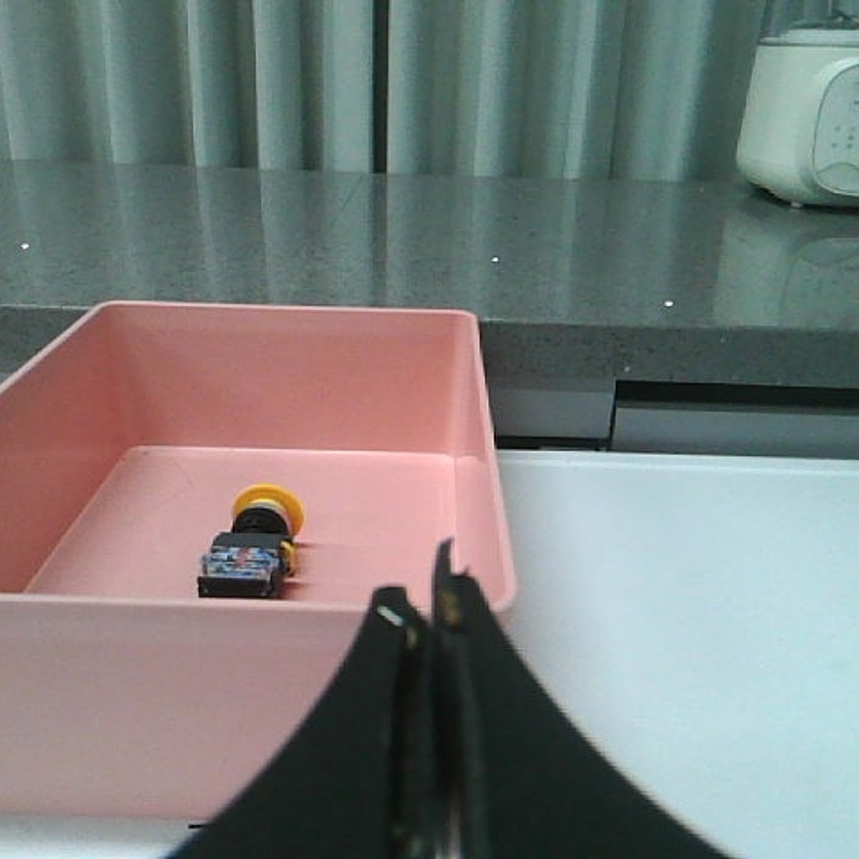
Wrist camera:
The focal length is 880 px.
I need to center on the pink bin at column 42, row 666. Shift left or right? left
Along the gripper's forward direction, how far do the fingertips have left to the pink bin? In centimeters, please. 14.3 cm
Up or down from the gripper's aim in the wrist cam: how far to the pink bin? In centimeters, please. down by 11.0 cm
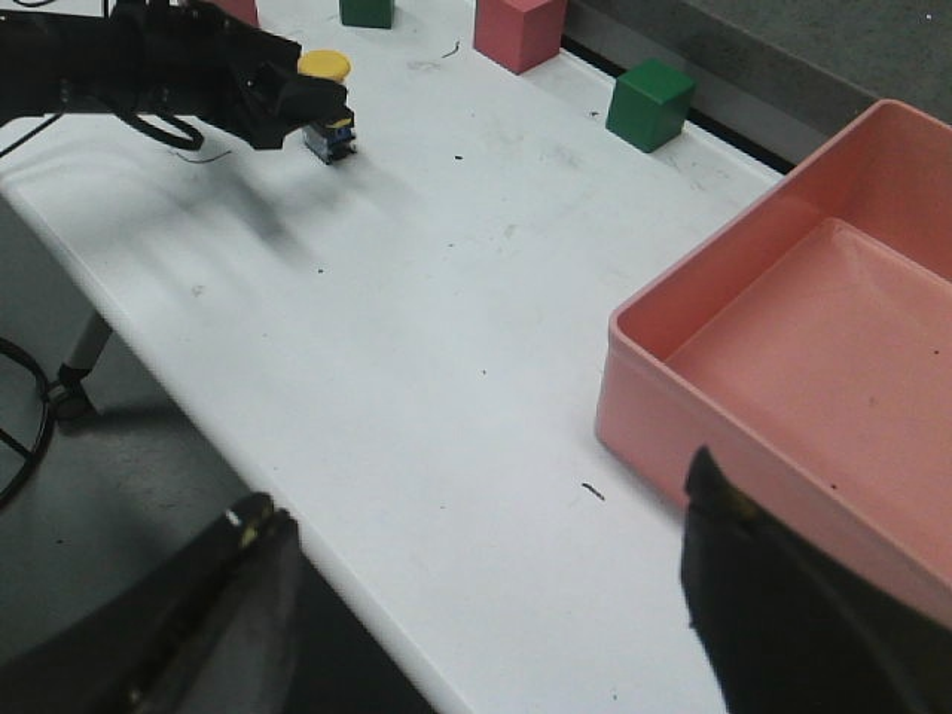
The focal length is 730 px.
I need to center on the pink bin at column 792, row 348. Shift left or right? right
Along the gripper's forward direction, how far do the fingertips have left to the pink bin at column 792, row 348? In centimeters, please. 36.2 cm
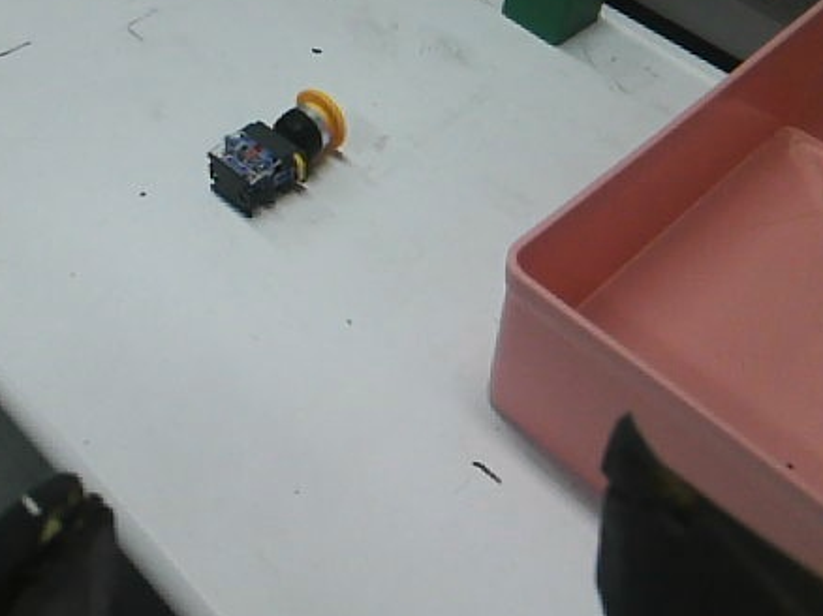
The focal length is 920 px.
I need to center on the pink bin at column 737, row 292. Shift left or right? right
Along the gripper's forward direction, how far do the fingertips have left to the pink bin? In centimeters, please. 36.1 cm
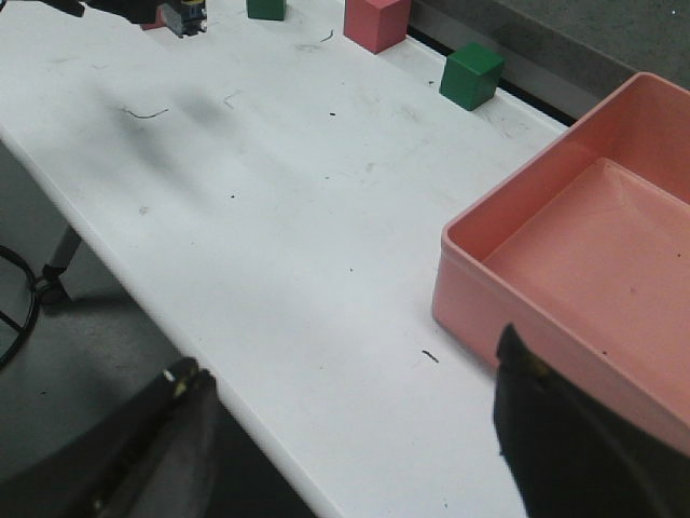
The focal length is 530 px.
I need to center on the pink bin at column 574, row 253. Shift left or right? right
Along the gripper's forward direction, how far do the fingertips have left to the pink bin? In centimeters, please. 36.2 cm
